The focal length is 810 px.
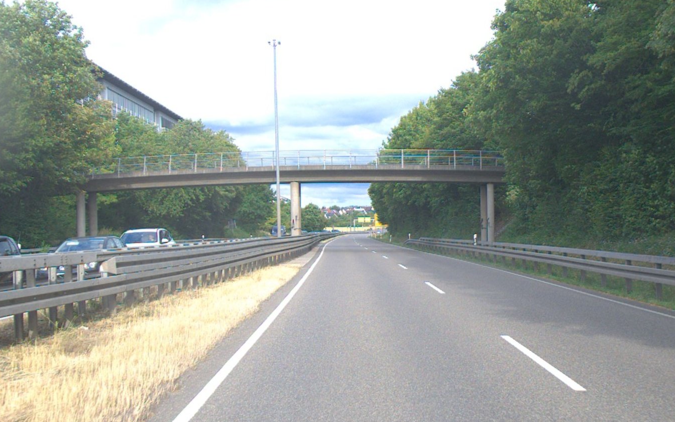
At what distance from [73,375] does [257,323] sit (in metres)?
5.45

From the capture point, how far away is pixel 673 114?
26.2 meters

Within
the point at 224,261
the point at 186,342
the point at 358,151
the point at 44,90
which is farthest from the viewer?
the point at 358,151

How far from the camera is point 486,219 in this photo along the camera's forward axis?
5981 centimetres

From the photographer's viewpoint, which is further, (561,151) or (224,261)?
(561,151)

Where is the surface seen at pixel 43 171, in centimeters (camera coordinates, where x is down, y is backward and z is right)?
(-215, -4711, -1679)

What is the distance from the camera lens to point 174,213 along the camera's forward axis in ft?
256

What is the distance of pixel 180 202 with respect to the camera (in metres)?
78.5

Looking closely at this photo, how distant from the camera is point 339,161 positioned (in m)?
62.5

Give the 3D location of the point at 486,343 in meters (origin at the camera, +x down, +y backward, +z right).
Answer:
(1.71, -10.81, 2.02)

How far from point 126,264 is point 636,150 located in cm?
2032

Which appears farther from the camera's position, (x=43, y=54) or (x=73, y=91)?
(x=73, y=91)

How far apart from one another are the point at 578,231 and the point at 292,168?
23.7m

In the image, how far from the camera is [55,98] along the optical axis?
4826 centimetres

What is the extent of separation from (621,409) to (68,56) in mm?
46916

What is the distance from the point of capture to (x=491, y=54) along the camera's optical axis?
4159 cm

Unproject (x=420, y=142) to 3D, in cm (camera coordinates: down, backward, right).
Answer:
(-615, -7568, 786)

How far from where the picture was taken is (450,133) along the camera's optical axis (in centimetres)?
6447

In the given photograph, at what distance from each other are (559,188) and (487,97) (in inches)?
276

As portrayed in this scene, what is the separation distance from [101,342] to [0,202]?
3876 centimetres

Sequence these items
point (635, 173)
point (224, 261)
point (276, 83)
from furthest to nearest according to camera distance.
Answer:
point (276, 83), point (635, 173), point (224, 261)

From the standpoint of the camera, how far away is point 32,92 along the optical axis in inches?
1953

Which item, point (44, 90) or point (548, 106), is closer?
point (548, 106)
